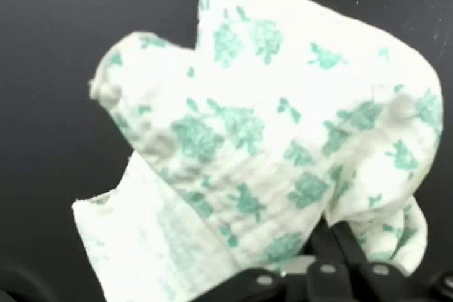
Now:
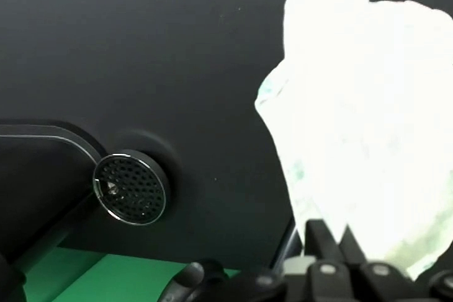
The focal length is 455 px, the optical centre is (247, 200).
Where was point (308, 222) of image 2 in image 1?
moved
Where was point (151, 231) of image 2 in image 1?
out of view
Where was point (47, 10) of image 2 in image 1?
out of view
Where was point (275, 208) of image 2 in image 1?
out of view
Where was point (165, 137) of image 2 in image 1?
[45, 281]
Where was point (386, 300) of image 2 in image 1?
on the gripper
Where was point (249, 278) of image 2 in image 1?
on the gripper
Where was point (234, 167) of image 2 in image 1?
out of view
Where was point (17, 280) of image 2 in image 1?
out of view
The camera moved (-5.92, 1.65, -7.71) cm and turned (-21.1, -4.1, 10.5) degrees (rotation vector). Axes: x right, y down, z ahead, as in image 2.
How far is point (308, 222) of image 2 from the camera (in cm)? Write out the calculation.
In image 1: it moved, so can't triangulate
Depth by eye ≈ 16.3 cm
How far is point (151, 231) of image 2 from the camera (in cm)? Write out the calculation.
In image 1: out of view, so can't triangulate
Depth by eye ≈ 57.5 cm
